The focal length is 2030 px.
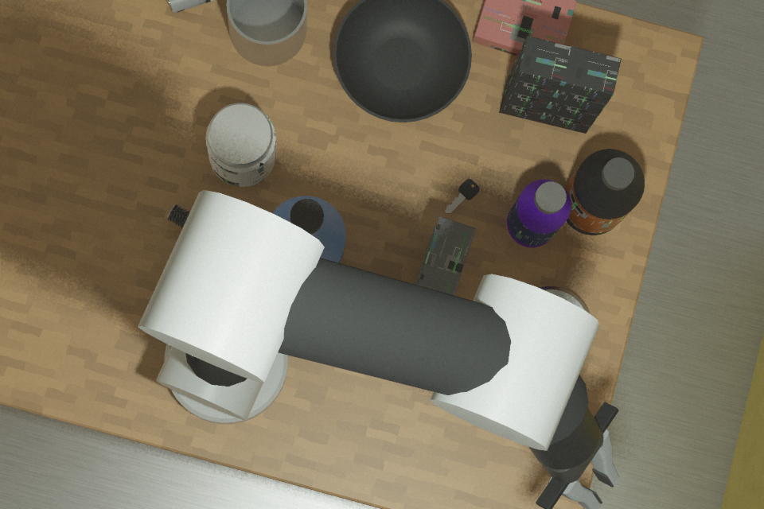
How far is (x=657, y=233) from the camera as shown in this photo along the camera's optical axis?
9.870 ft

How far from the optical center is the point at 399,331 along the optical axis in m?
1.440

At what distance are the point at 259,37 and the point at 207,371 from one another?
0.496m

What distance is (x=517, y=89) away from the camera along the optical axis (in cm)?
202.9

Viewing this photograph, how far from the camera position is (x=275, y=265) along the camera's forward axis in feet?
4.512

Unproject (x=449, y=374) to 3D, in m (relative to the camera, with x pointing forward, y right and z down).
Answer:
(1.472, 0.049, 0.087)

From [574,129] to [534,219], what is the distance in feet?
0.565

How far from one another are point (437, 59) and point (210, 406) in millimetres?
447

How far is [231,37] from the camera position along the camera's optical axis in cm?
211.5

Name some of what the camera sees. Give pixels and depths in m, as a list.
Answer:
- box (523,21): 2.132 m
- bottle (539,213): 1.992 m

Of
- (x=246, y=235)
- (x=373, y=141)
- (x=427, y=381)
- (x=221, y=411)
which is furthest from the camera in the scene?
(x=373, y=141)

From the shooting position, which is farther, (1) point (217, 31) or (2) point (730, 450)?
(2) point (730, 450)

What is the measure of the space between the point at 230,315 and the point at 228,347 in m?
0.022

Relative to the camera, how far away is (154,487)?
292.0cm

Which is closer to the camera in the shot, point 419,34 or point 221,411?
point 221,411

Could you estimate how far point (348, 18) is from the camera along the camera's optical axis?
2.108m

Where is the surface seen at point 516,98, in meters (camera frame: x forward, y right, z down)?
(2.065, 0.136, -0.159)

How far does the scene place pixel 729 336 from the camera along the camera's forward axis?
2.991m
